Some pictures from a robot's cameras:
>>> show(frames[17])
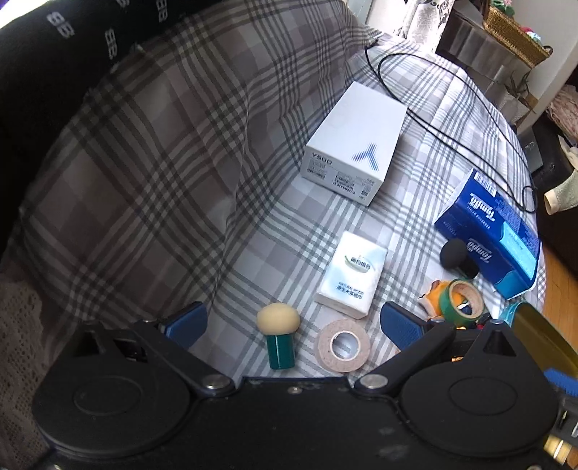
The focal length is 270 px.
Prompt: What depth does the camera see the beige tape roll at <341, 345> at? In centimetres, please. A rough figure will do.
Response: 23 centimeters.

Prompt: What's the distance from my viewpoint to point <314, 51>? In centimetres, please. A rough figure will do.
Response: 28 centimeters.

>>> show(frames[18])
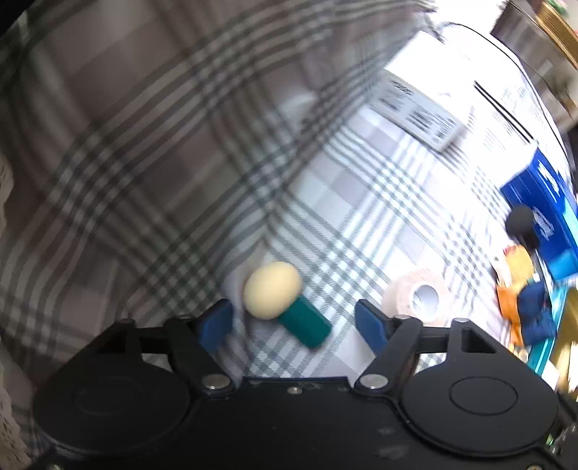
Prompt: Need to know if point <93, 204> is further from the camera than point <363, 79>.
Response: Nope.

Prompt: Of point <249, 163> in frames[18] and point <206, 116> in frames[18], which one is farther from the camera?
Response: Point <249, 163> in frames[18].

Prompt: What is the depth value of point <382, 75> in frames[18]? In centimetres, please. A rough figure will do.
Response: 23 centimeters.

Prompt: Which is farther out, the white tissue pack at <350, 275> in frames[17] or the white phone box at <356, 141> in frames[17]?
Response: The white phone box.

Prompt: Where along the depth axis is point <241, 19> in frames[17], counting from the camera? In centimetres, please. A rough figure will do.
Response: 18 centimeters.

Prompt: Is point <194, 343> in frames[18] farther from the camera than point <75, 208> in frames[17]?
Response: Nope.

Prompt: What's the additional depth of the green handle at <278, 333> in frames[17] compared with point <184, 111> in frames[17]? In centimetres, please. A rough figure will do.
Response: 4 centimeters.

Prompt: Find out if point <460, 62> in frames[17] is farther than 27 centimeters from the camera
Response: Yep.

